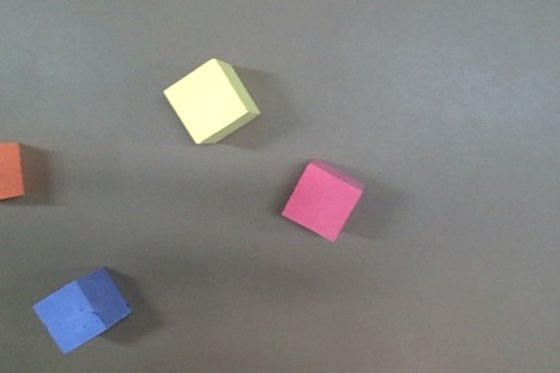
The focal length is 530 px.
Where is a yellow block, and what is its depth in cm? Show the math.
Position in the image: (211, 101)
Edges: (193, 72), (231, 132)
Apparent size = √((231 − 193)² + (132 − 72)²) = 71 px
Actual size ≈ 6.5 cm
Depth = focal length × actual size / apparent size = 530 × 6.5 / 71 = 48.5 cm
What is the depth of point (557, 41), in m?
0.533
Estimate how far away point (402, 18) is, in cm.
53.7
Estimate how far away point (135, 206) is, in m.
0.588
